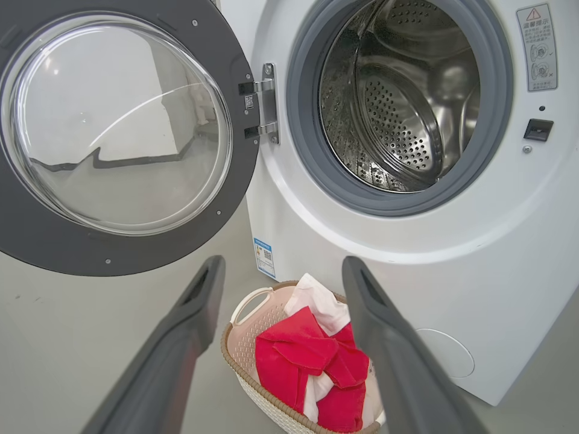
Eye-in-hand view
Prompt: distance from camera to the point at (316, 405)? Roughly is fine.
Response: About 18 in.

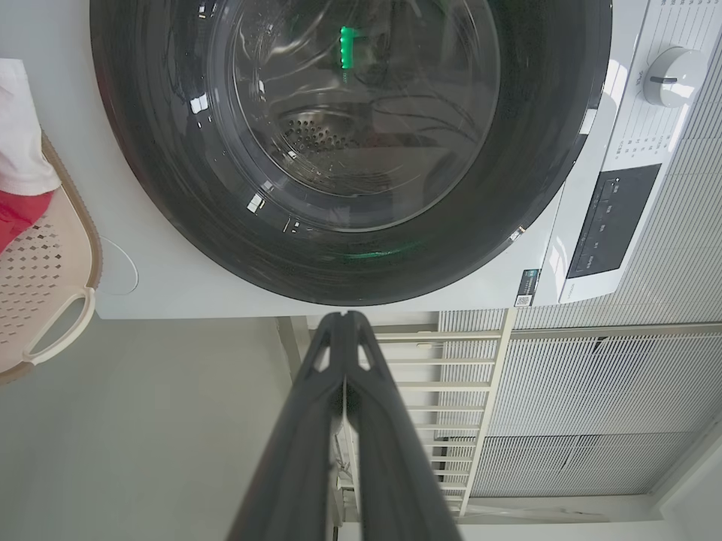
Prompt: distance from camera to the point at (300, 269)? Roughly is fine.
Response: About 19 in.

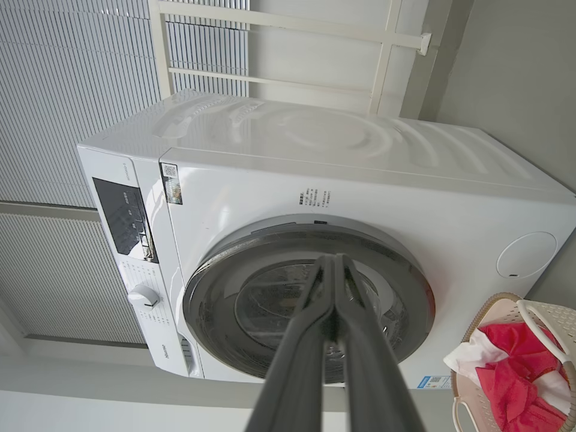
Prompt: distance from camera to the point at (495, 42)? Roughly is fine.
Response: About 32 in.

